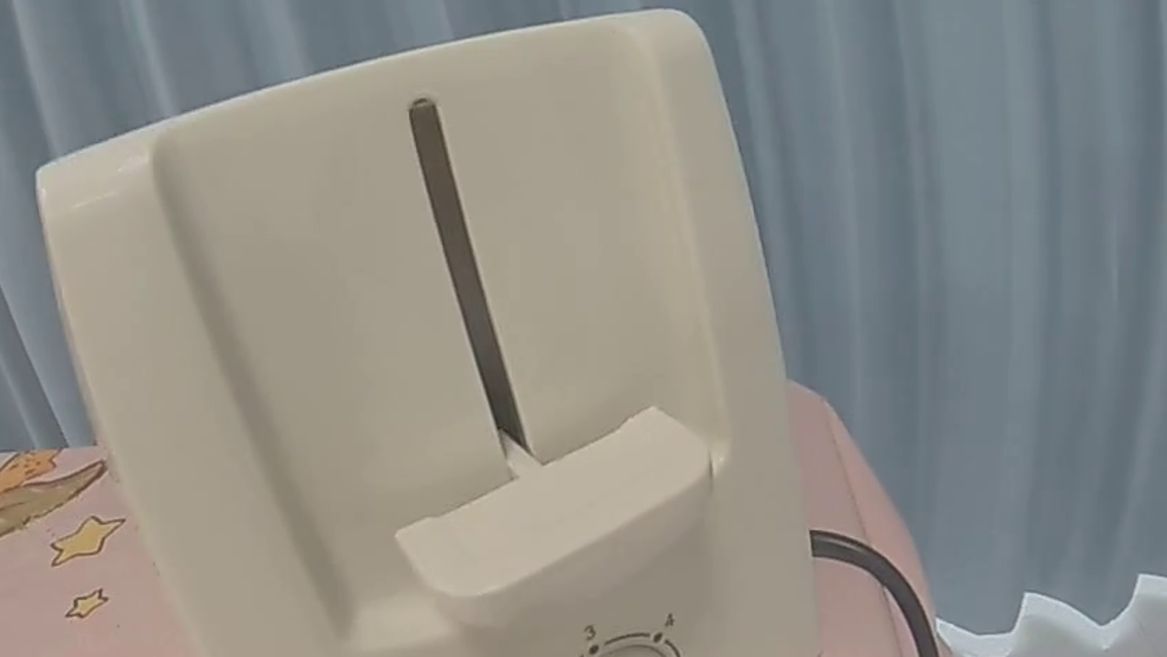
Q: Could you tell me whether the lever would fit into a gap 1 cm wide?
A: nope
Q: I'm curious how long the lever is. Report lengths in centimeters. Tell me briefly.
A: 4.8 cm or so.
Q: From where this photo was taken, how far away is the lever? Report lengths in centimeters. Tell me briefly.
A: 10.6 cm or so.
